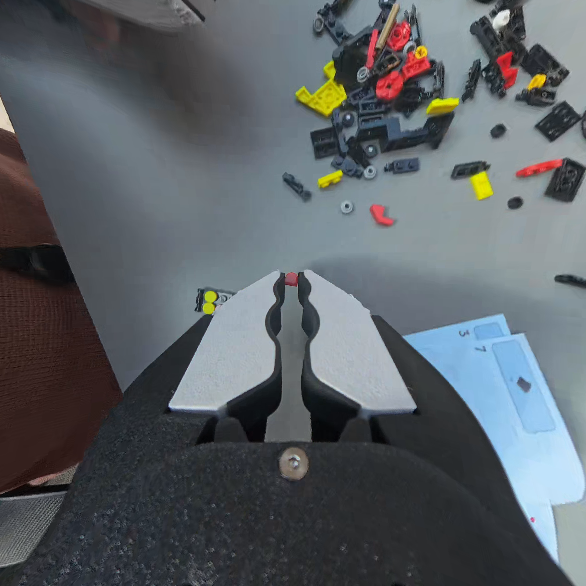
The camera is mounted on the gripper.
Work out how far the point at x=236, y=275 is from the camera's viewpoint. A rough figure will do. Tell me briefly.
Depth: 17 cm.

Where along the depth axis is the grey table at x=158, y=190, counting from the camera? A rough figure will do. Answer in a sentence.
That's 17 cm.

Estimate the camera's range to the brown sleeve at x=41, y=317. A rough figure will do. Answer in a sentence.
I'd say 18 cm.

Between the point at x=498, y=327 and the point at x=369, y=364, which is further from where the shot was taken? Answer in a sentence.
That would be the point at x=498, y=327.

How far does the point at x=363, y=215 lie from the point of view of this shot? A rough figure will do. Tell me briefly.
About 17 cm.

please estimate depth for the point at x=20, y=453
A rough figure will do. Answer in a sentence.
I'd estimate 17 cm.

